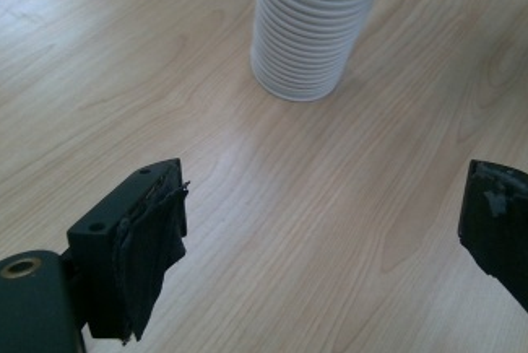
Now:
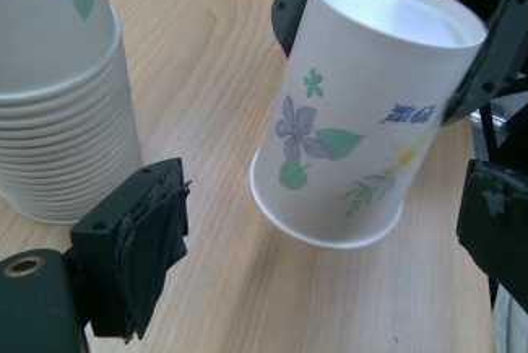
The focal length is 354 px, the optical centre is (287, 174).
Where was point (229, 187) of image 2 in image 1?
[398, 112]
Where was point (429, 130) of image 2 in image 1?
moved
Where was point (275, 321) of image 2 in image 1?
[410, 210]
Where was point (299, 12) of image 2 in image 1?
out of view
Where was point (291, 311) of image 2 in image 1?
[423, 209]
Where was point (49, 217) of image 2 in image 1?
[281, 89]
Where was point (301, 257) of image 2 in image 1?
[440, 178]
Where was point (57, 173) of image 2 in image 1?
[310, 55]
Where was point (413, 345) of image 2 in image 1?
hidden
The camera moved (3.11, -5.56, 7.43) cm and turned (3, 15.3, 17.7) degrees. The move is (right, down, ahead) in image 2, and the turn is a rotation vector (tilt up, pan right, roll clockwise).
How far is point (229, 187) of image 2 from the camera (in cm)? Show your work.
In image 1: (398, 112)
Lens distortion: small
Corrected for the turn = (398, 112) rotated by (-3, -15.3, -17.7) degrees = (281, 118)
Parallax in y = 118 - 187 = -69 px
Pixels from centre = 118 - 174 = -56 px
Depth = (focal length * move down - pixels from centre * move ahead) / parallax = (354 * (-5.56) - (-56) * 7.43) / (-69) = (-1968.24 - (-416.08)) / (-69) = -1552.16 / (-69) = 22.5 cm
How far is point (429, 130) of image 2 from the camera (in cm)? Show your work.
In image 1: it moved, so can't triangulate
Estimated depth ~ 10.5 cm
